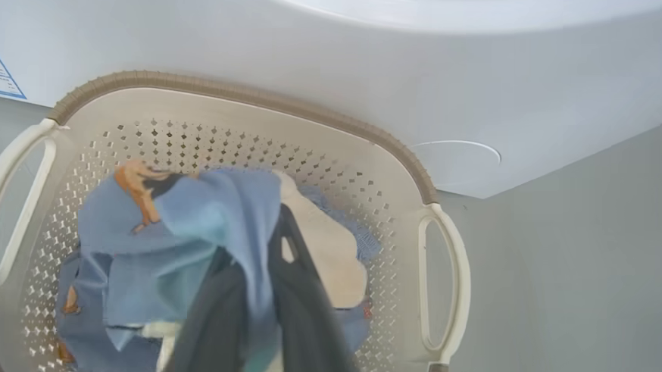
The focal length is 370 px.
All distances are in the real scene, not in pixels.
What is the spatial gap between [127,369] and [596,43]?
0.347m

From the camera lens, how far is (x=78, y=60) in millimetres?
243

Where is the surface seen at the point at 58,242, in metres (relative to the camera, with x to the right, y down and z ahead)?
(-0.183, 0.040, 0.231)

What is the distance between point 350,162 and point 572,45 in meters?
0.167

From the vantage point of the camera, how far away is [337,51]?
0.239 m

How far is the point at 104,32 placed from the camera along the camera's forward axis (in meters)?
0.216

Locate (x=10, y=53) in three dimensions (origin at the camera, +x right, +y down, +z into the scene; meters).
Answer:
(-0.236, -0.097, 0.232)

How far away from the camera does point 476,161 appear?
394mm

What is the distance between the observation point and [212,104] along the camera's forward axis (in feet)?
0.887

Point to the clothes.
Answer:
[151, 247]

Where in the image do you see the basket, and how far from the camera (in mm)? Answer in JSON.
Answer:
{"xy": [242, 91], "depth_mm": 266}

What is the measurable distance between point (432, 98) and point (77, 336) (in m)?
0.292

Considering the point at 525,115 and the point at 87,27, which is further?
the point at 525,115

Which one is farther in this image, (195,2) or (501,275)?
(501,275)

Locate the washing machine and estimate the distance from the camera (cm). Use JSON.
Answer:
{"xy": [318, 19], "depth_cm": 21.3}

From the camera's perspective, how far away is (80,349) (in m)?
0.220

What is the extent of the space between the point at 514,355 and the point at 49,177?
0.465 meters

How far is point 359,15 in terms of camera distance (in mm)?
214

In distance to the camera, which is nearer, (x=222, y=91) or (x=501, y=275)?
(x=222, y=91)

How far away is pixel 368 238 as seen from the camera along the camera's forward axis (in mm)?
335
